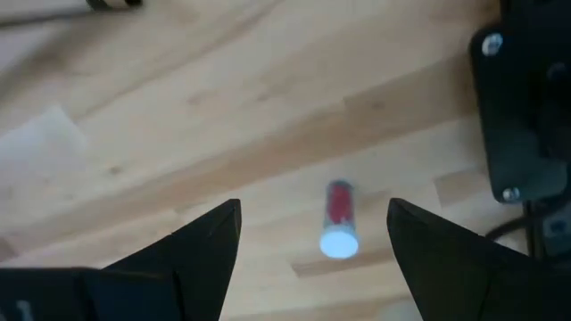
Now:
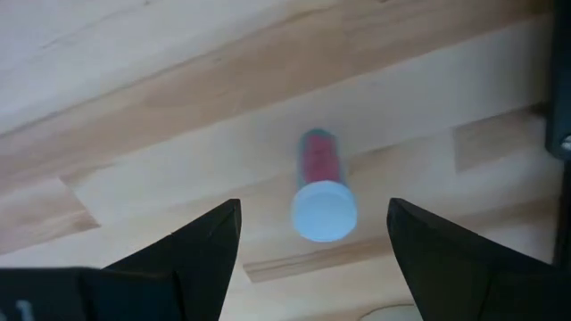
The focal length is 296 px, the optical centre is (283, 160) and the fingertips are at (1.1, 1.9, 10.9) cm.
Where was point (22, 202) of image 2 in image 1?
[150, 223]
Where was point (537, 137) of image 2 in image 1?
[489, 186]
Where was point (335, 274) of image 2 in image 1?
[355, 273]
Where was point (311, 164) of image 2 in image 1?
[333, 205]
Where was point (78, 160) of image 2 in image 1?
[186, 199]
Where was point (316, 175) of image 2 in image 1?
[335, 213]
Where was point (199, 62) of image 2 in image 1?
[259, 143]
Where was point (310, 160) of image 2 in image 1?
[332, 202]
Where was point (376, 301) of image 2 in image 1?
[388, 296]
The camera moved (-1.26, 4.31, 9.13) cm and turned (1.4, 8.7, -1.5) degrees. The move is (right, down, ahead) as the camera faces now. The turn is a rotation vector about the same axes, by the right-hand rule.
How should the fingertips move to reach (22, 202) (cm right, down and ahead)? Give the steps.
In image 1: (150, 223)
Lens distortion: small
Corrected for the turn = (150, 223) rotated by (-1.4, -8.7, 1.5) degrees = (89, 232)
Parallax in x = 89 - 22 = 67 px
Pixels from centre = 89 - 283 = -194 px
Depth = (focal length * move right - pixels from centre * move ahead) / parallax = (296 * (-1.26) - (-194) * 9.13) / 67 = (-372.96 - (-1771.22)) / 67 = 1398.26 / 67 = 20.9 cm
Right of the camera: about -18.8 cm
Down from the camera: about 3.1 cm
From the fingertips = (right, down, depth) - fingertips = (-18.8, 3.1, 20.9) - (1.1, 1.9, 10.9) = (-19.9, 1.2, 10.0) cm
Between the fingers? no
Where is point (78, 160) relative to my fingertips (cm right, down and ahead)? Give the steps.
In image 1: (186, 199)
Lens distortion: small
Corrected for the turn = (186, 199) rotated by (-1.4, -8.7, 1.5) degrees = (132, 206)
Parallax in x = 132 - 78 = 54 px
Pixels from centre = 132 - 283 = -151 px
Depth = (focal length * move right - pixels from centre * move ahead) / parallax = (296 * (-1.26) - (-151) * 9.13) / 54 = (-372.96 - (-1378.63)) / 54 = 1005.67 / 54 = 18.6 cm
Right of the camera: about -13.1 cm
Down from the camera: about 0.0 cm
From the fingertips = (right, down, depth) - fingertips = (-13.1, 0.0, 18.6) - (1.1, 1.9, 10.9) = (-14.2, -1.9, 7.7) cm
Between the fingers? no
